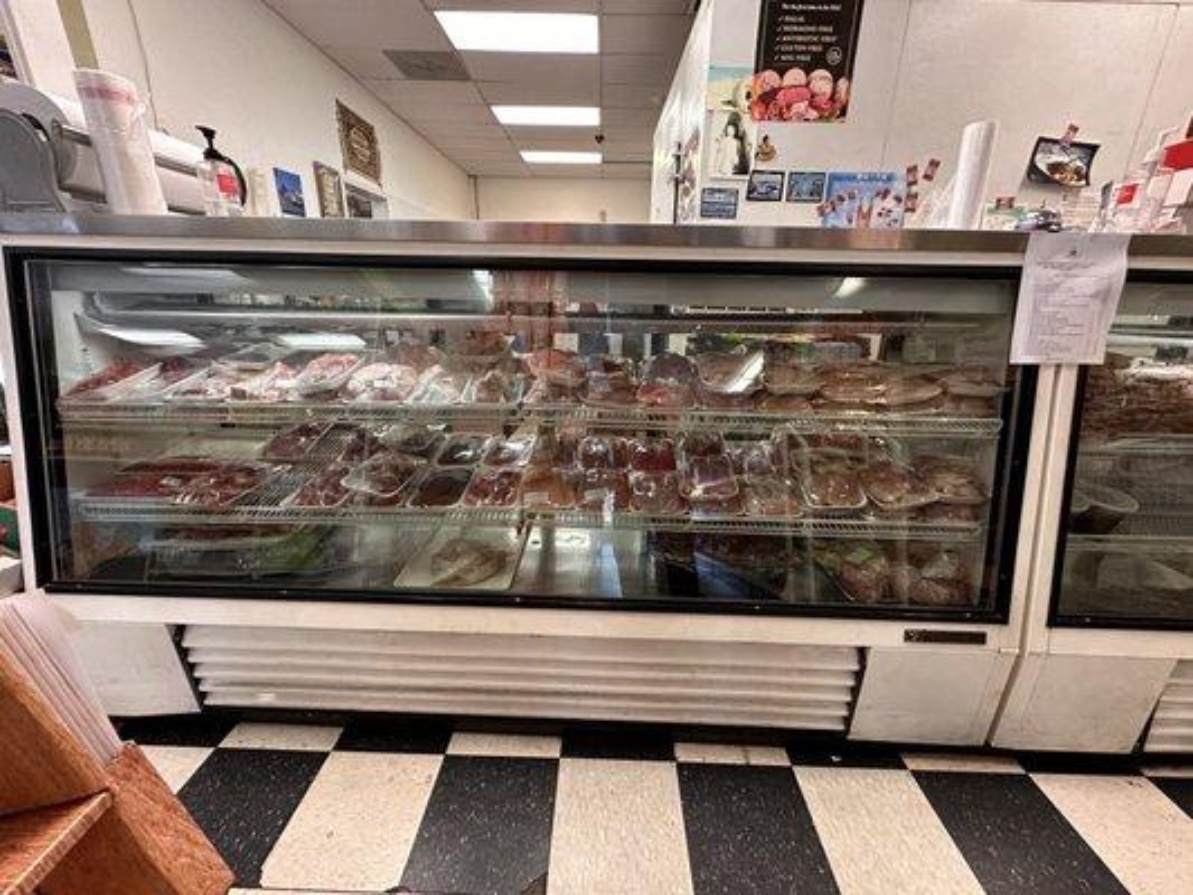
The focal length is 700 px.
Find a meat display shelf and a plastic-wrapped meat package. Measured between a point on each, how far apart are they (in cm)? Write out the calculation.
Meat display shelf: at (522, 415), depth ~ 181.5 cm
Plastic-wrapped meat package: at (224, 484), depth ~ 193.0 cm
Difference in the image plane ~ 85.7 cm
Depth difference = 193.0 - 181.5 = 11.5 cm
Total distance = sqrt(difference in the image plane**2 + depth difference**2) = sqrt(85.7**2 + 11.5**2) = 86.5 cm
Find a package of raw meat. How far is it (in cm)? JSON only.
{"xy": [113, 381], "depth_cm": 177.4}
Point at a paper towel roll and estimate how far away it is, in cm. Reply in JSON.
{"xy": [121, 142], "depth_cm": 161.8}
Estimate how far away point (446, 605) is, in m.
1.75
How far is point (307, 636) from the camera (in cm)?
179.4
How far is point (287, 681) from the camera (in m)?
1.84
